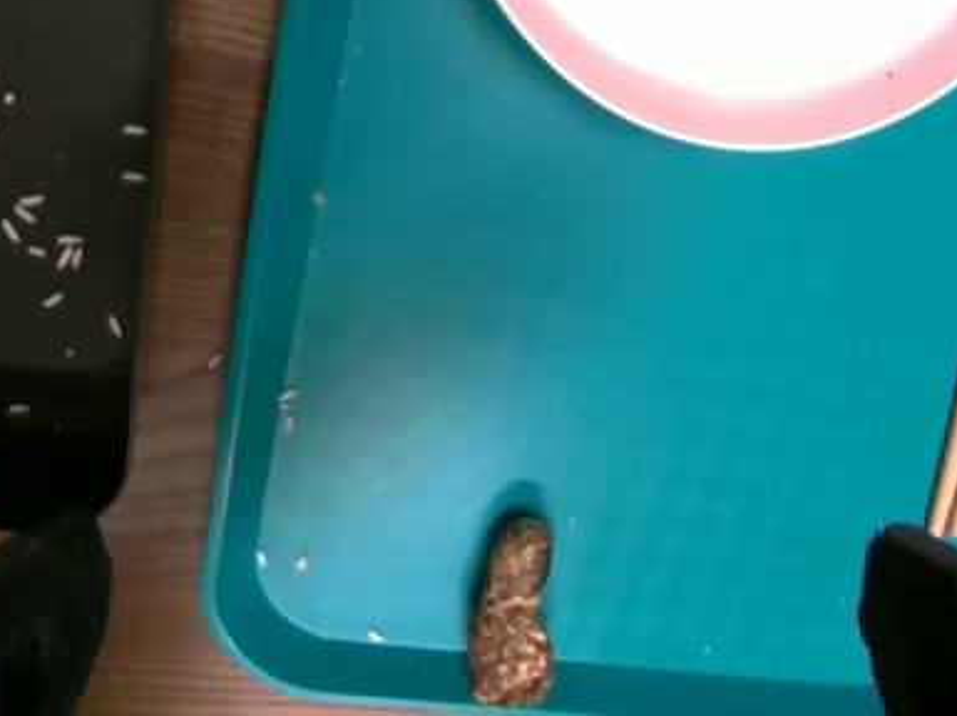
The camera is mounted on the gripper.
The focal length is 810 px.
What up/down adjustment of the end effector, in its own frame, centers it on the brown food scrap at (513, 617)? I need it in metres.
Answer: down 0.146
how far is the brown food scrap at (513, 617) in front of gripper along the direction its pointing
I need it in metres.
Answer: 0.117
